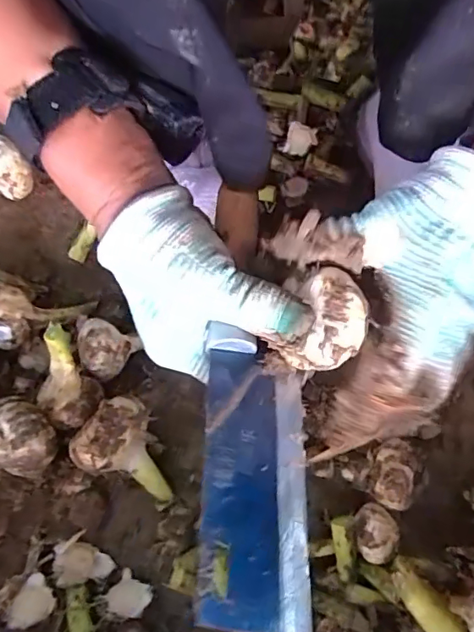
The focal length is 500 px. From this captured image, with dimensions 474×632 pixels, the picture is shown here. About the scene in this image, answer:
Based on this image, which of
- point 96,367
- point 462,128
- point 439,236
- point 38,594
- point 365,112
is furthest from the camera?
point 365,112

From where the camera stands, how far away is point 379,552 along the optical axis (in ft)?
1.05

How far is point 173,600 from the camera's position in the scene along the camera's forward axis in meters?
0.34

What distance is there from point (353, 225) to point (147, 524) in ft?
0.85

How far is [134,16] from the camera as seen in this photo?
0.24 meters

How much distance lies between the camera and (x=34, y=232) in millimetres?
481

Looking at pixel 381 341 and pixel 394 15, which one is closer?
pixel 381 341

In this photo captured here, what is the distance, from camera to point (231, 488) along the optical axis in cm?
22.0

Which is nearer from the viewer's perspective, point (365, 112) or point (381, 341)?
point (381, 341)

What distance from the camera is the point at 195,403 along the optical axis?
1.343 feet

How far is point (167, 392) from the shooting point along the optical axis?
0.41m

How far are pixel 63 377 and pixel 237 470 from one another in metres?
0.21

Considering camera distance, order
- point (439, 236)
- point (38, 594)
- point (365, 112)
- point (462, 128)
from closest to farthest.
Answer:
point (439, 236) < point (462, 128) < point (38, 594) < point (365, 112)

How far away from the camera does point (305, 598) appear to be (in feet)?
0.69

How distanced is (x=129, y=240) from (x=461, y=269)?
156mm

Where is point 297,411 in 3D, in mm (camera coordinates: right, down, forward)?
(31, 49, 251)

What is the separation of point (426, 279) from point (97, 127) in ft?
0.56

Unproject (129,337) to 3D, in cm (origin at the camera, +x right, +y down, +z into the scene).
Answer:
(-8.8, 1.9, 42.3)

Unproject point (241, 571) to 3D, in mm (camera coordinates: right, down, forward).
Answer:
(2, 108, 204)

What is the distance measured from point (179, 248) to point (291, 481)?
122 millimetres

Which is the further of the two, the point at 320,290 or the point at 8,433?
the point at 8,433

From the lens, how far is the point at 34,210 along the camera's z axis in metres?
0.49

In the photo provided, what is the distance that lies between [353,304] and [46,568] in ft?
0.94
